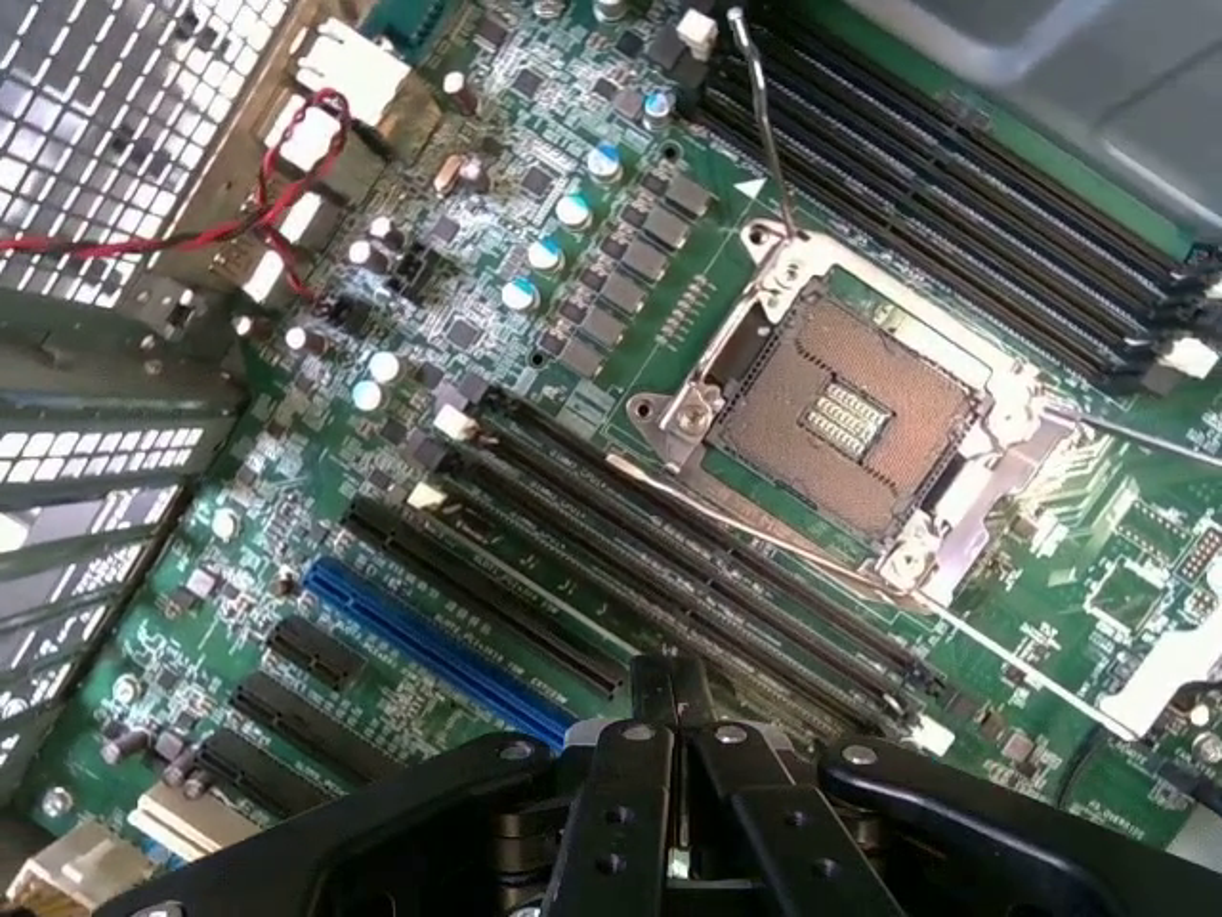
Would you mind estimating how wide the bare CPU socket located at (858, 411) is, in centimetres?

5.8cm

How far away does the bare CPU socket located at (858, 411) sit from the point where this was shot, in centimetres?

20.4cm

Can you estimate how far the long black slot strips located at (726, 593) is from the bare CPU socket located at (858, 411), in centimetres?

6.1cm

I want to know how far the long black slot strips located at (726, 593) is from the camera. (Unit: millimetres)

205mm

